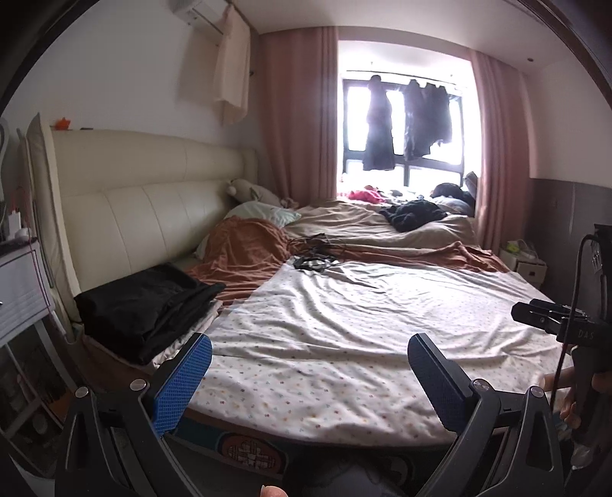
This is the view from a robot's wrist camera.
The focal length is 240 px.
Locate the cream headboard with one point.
column 145, row 203

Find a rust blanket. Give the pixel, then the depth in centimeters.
column 244, row 252, 112.7 cm

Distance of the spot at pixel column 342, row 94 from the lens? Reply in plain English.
Relative to the camera, the spot at pixel column 342, row 94 sits at a depth of 247.6 cm.

